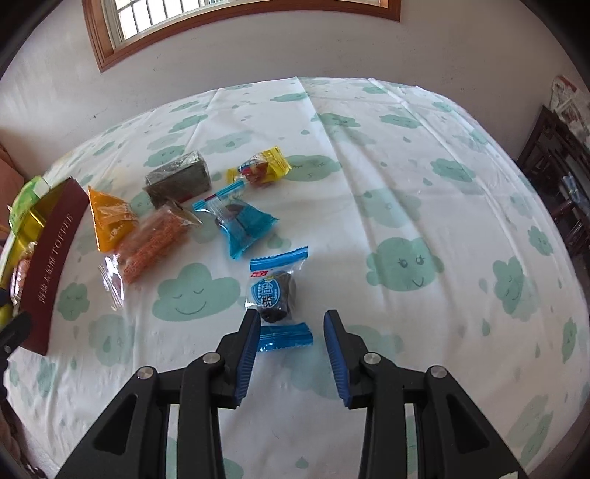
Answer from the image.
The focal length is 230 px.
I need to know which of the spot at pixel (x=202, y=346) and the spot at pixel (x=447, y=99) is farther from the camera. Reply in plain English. Of the spot at pixel (x=202, y=346) and the spot at pixel (x=447, y=99), the one sitting further away is the spot at pixel (x=447, y=99).
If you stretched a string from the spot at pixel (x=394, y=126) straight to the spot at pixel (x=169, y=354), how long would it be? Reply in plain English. Going straight from the spot at pixel (x=394, y=126) to the spot at pixel (x=169, y=354) covers 36.4 centimetres.
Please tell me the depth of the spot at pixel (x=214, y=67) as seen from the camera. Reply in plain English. Seen from the camera, the spot at pixel (x=214, y=67) lies at a depth of 76.4 centimetres.
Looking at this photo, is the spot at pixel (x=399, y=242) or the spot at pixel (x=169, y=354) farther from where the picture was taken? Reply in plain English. Looking at the spot at pixel (x=399, y=242) and the spot at pixel (x=169, y=354), the one further back is the spot at pixel (x=399, y=242).
